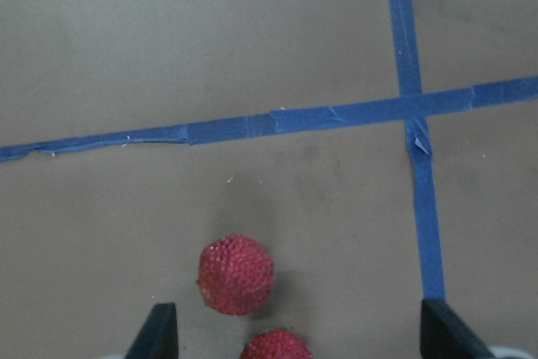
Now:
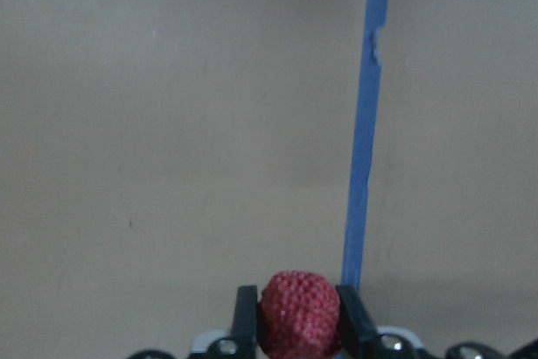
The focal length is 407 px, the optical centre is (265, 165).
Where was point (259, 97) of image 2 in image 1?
out of view
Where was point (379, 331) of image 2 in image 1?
on the gripper
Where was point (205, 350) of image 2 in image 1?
on the gripper
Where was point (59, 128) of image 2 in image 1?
out of view
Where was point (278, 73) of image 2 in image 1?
out of view
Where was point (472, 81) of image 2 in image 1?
out of view
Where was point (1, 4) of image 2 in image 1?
out of view
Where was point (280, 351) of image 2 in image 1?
moved
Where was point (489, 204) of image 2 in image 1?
out of view
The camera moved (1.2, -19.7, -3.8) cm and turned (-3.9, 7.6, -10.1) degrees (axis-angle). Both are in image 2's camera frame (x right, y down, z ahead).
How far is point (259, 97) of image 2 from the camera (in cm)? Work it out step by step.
In image 1: out of view, so can't triangulate
Depth by eye ≈ 19.2 cm
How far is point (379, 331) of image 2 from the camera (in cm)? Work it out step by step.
In image 1: it moves with the camera, so can't triangulate
Depth by eye ≈ 12.2 cm
